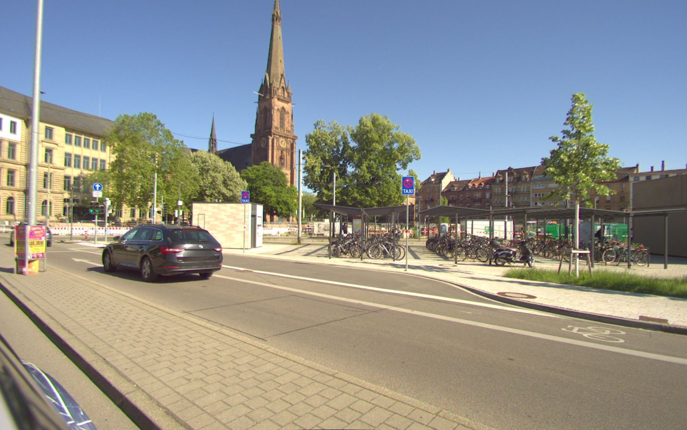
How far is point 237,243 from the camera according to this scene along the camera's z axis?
22.1 m

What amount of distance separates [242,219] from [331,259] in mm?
7954

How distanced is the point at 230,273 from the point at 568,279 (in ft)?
34.0

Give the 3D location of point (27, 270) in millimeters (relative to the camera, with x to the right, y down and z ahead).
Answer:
(-8124, 1437, 9335)

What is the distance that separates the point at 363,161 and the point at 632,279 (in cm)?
5072

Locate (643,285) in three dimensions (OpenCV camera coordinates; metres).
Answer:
(8.09, 1.84, 9.48)

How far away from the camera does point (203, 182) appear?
70124 mm

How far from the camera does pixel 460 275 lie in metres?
12.0

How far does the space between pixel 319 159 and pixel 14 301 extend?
185 ft

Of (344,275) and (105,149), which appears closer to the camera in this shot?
(344,275)

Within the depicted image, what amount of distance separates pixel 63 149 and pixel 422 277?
79.8 m

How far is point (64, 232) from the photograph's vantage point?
4929cm

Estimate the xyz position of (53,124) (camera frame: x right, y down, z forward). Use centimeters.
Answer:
(-5220, -1593, 6555)

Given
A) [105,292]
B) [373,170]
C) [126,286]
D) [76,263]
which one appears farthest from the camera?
[373,170]

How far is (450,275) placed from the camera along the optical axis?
11.6m

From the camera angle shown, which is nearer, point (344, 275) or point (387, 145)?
point (344, 275)

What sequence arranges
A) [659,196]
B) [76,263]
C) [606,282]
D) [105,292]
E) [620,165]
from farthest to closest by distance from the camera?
[659,196], [76,263], [620,165], [606,282], [105,292]

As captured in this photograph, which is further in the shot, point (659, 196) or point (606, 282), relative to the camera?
point (659, 196)

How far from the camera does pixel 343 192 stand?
6041 cm

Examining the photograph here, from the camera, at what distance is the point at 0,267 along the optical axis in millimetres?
11136

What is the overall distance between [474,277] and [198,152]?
73349 mm

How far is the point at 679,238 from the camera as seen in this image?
2036 cm

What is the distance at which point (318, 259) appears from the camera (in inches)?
652
